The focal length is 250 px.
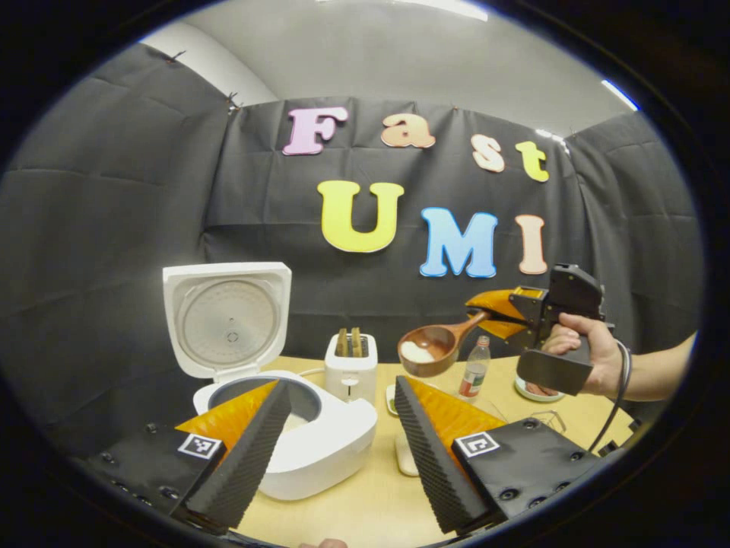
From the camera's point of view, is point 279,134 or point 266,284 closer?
point 266,284

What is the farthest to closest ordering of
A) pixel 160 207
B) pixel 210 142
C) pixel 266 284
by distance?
1. pixel 210 142
2. pixel 160 207
3. pixel 266 284

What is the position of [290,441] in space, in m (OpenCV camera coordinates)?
(-0.099, 0.270, 0.255)

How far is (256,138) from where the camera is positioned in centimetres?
90.7

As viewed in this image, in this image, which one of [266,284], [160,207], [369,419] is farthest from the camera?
[160,207]

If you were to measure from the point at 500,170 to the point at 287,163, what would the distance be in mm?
1000

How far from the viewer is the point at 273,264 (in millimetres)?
452

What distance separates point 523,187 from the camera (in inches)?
37.36

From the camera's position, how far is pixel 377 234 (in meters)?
0.962

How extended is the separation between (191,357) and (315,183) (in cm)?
86.4

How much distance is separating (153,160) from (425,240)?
1.177 m

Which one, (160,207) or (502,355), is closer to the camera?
(160,207)

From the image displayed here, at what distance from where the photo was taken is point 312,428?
292mm

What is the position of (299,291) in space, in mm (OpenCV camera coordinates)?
(-266, 82, 956)

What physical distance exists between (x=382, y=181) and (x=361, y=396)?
0.899m

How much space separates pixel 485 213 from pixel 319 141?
81.4cm

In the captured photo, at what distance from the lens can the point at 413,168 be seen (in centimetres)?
94.8

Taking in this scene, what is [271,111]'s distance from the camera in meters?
0.907

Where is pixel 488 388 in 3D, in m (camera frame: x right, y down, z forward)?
(0.430, 0.431, 0.659)

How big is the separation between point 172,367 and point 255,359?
620 millimetres

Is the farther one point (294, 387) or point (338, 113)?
point (338, 113)

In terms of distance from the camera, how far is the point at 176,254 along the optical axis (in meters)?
0.754

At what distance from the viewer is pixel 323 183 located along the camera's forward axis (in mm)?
926
